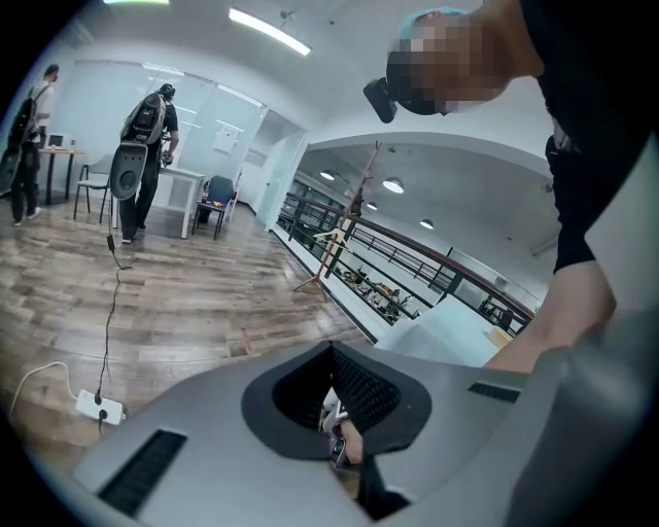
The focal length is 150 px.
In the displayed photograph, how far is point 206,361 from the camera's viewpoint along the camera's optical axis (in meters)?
0.59

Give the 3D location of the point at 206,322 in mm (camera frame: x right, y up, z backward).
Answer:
(-759, -355, -788)

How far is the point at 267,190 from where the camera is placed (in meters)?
3.52

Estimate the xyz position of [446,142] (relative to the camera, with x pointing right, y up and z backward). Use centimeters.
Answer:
(121.7, 127.9, -112.5)

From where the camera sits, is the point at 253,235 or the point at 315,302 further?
the point at 253,235

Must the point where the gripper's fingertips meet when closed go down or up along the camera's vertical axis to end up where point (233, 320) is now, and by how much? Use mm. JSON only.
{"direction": "down", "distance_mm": 315}

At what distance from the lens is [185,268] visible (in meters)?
1.08

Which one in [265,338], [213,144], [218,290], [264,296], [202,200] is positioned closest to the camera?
[265,338]

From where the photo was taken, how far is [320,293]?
70.75 inches

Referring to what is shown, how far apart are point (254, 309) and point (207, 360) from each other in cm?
53.4

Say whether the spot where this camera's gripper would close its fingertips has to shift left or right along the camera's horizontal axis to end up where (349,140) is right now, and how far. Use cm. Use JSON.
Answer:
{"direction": "right", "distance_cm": 32.7}

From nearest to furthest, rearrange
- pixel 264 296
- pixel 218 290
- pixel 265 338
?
pixel 265 338 < pixel 218 290 < pixel 264 296

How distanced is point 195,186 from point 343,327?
2161 mm

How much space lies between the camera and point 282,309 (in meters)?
1.26

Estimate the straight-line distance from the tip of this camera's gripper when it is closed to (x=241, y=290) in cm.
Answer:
135.2

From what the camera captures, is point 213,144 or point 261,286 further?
point 213,144

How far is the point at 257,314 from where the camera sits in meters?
1.08

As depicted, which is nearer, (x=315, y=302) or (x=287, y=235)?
(x=315, y=302)

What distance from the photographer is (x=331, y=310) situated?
1574 millimetres

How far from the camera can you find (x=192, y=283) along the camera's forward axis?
0.98 metres

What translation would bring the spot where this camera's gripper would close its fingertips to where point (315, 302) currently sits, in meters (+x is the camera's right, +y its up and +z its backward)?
(-0.146, -0.327, -1.479)

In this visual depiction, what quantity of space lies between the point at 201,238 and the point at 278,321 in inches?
61.89

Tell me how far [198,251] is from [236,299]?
834 mm

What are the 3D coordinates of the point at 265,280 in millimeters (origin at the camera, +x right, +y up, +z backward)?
(-657, -153, -1534)

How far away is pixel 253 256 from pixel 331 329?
133.9cm

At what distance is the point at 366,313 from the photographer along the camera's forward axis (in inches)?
65.85

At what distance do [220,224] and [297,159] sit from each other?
2068 millimetres
